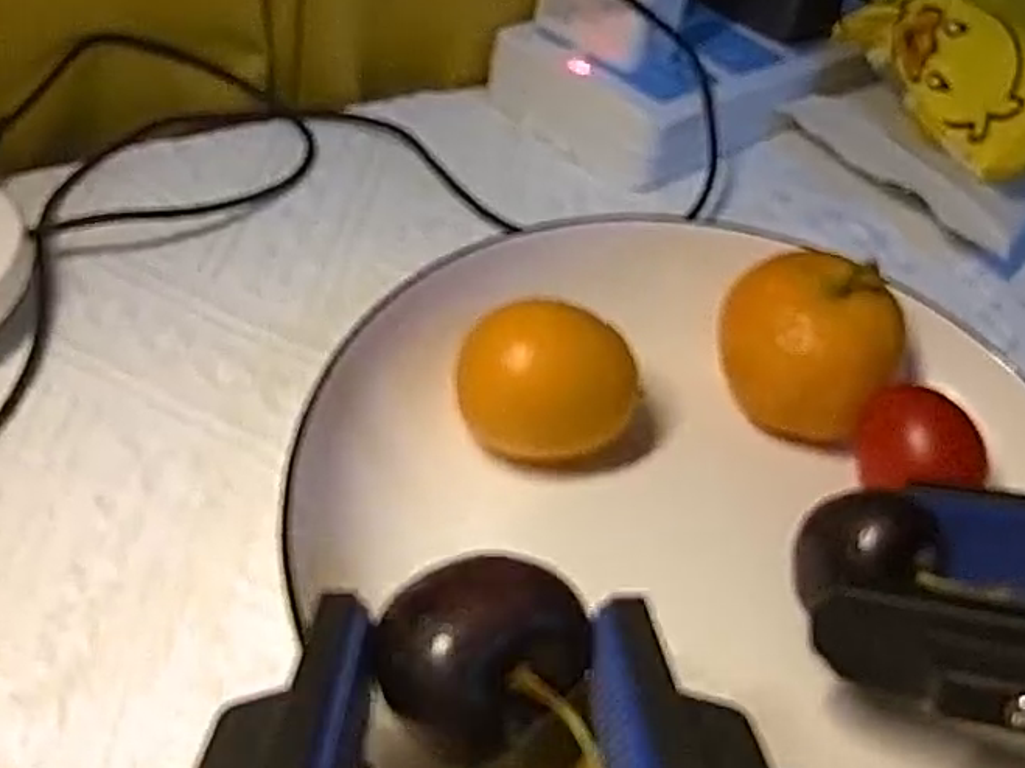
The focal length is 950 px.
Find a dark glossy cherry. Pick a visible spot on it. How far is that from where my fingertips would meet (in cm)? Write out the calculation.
Where the fingertips would meet: at (472, 639), depth ≈ 13.1 cm
Dark glossy cherry: at (476, 655), depth ≈ 11.2 cm
Ahead = object depth - fingertip depth = 11.2 - 13.1 = -1.9 cm
Right of the fingertips ≈ 0.1 cm
Down from the fingertips ≈ -0.3 cm
Straight-line distance = √(ahead² + right² + down²) = √((-1.9)² + 0.1² + (-0.3)²) = 1.9 cm
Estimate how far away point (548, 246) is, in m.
0.214
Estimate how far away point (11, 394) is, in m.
0.196
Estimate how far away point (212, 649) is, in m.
0.164
